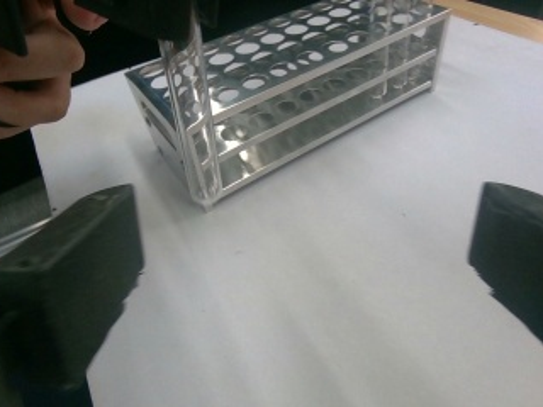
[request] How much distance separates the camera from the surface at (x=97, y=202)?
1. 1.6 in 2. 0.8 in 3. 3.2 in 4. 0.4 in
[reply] 3.
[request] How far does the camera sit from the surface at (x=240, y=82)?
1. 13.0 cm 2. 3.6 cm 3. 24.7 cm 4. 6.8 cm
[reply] 3.
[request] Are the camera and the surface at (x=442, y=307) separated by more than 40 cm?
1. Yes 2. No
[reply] 2.
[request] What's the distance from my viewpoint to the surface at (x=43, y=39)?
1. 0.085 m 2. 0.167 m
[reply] 2.
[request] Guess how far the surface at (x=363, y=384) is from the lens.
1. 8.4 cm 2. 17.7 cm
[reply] 2.
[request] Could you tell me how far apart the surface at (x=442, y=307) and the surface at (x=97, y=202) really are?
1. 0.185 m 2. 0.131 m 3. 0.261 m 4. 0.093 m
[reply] 1.
